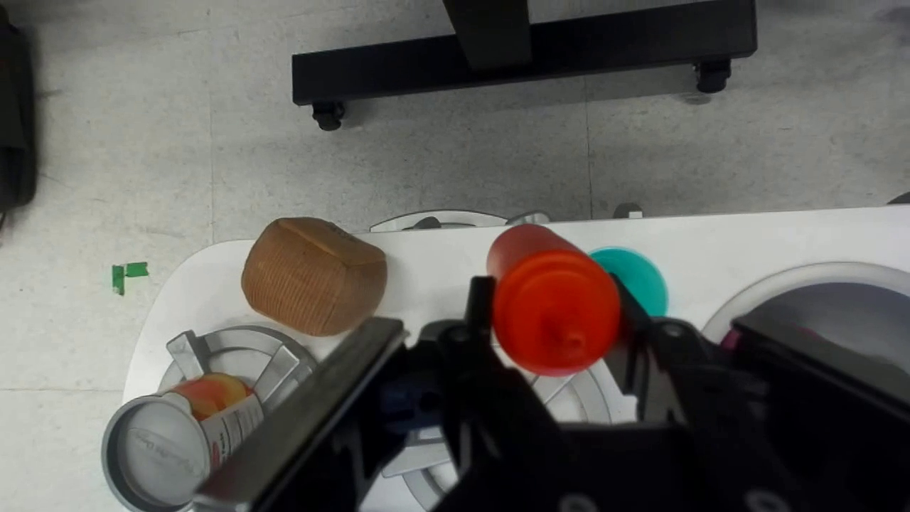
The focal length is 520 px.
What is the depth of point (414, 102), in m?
0.817
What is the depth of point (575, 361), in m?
0.145
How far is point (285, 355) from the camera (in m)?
0.324
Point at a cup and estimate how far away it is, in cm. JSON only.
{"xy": [643, 280], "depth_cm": 25.1}
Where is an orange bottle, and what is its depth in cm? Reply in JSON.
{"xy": [557, 334], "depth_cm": 14.3}
